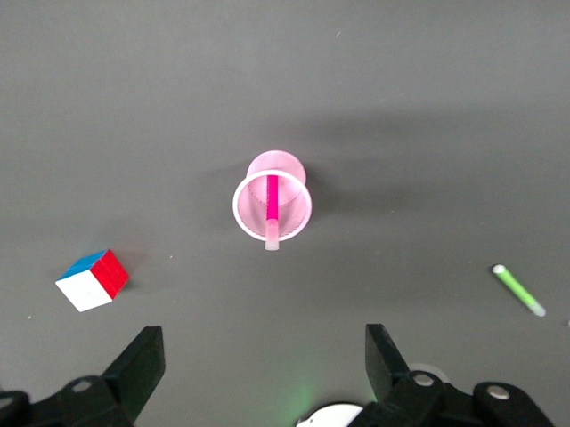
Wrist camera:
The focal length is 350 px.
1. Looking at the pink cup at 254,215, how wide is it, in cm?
~8.8 cm
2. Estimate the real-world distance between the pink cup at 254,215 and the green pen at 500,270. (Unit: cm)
~39.5 cm
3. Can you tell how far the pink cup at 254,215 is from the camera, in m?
~0.444 m
